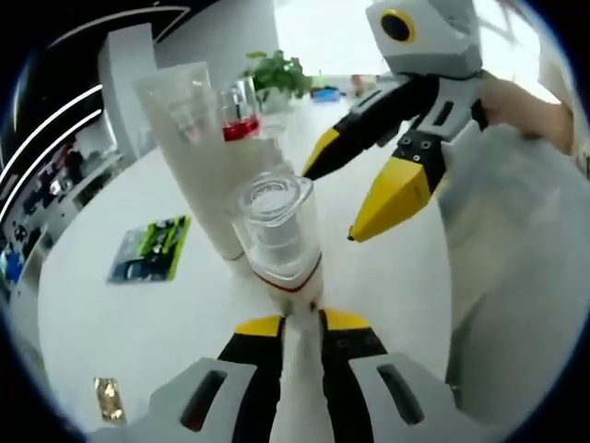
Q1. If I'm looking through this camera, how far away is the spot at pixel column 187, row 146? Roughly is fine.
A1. That's 10 centimetres.

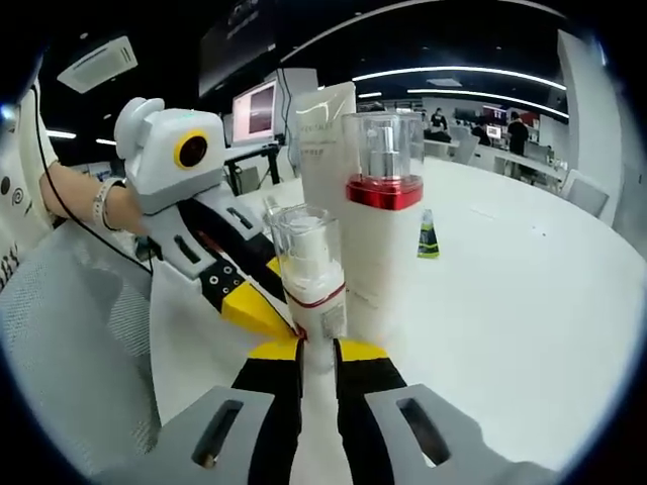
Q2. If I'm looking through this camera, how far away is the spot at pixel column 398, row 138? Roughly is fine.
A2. That's 9 centimetres.

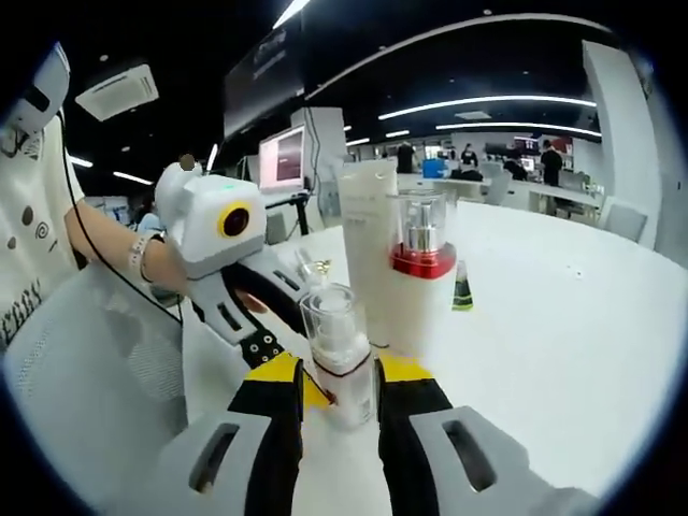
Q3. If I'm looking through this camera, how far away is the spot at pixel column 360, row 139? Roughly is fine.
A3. That's 494 centimetres.

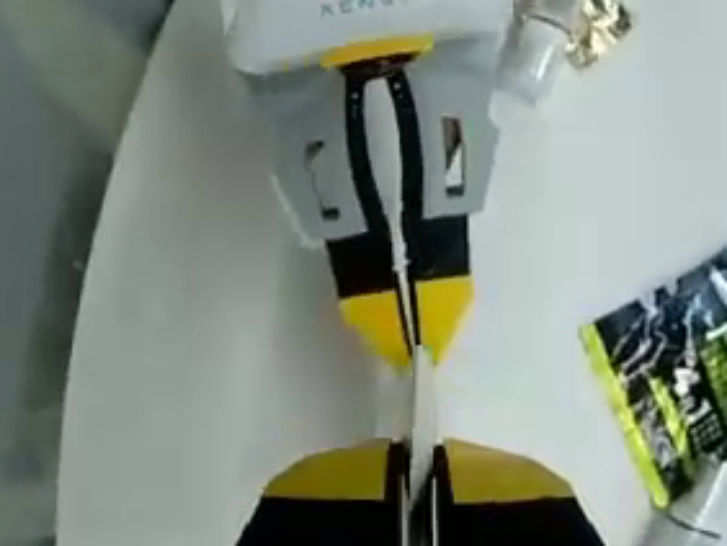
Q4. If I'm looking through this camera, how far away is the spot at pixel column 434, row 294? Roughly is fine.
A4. That's 20 centimetres.

